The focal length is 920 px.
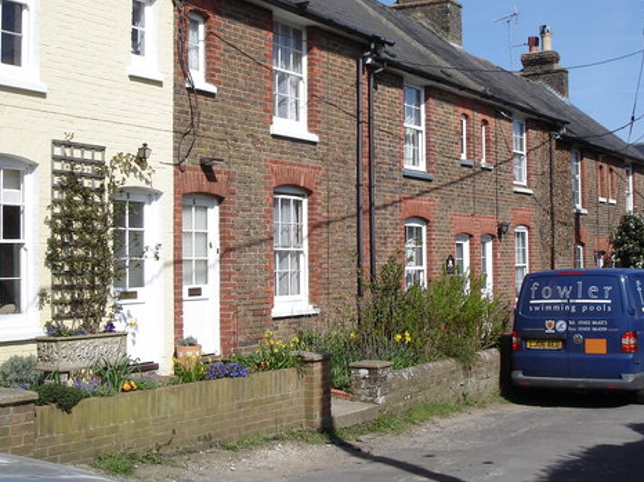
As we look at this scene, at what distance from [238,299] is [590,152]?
17632mm

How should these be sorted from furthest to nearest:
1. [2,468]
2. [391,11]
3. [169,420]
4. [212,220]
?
[391,11] → [212,220] → [169,420] → [2,468]

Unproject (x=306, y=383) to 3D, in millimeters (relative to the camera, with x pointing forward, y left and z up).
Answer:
(10570, 181, -1628)

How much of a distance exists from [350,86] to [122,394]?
27.8 ft

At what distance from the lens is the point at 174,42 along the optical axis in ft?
39.8

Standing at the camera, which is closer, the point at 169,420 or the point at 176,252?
the point at 169,420

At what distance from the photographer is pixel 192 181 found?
12.2m

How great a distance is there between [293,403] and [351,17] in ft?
31.2

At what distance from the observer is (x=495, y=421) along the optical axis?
39.9 ft

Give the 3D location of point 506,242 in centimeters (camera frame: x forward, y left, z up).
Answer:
(2164, -437, -3)

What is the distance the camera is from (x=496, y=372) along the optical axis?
48.1ft

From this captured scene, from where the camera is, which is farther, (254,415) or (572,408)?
(572,408)

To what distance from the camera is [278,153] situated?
13.9 metres

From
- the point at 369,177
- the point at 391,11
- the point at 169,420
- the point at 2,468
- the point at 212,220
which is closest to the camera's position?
the point at 2,468

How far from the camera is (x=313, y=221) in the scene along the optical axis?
14.7 meters

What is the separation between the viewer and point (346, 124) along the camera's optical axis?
611 inches

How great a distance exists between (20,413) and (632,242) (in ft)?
77.8

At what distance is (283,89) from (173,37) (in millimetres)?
2686

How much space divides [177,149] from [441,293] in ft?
15.3

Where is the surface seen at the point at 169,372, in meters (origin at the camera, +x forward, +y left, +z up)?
(11.90, 1.96, -1.68)

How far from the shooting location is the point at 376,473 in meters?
8.82

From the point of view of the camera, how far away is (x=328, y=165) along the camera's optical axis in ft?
49.3

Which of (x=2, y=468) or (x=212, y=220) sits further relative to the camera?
(x=212, y=220)
